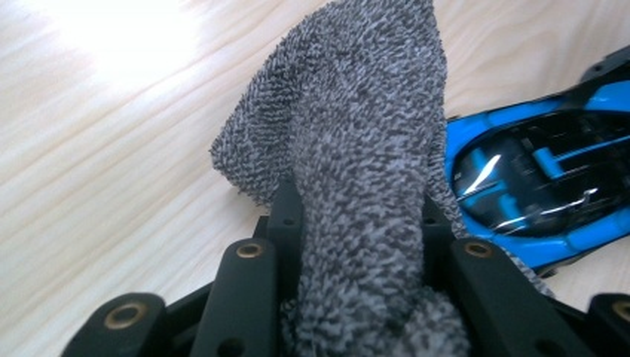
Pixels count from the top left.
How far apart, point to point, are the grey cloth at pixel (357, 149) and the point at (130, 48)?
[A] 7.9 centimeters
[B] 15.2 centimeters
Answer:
[B]
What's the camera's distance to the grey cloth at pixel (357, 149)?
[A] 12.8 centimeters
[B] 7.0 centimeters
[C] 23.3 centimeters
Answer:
[B]
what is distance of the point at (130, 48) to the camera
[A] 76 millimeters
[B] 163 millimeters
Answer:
[B]
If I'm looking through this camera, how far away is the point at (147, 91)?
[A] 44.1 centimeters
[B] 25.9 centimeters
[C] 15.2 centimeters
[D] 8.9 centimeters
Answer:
[C]
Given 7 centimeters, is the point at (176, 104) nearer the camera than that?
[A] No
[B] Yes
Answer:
[A]
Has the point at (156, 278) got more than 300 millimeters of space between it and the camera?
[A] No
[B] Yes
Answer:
[A]
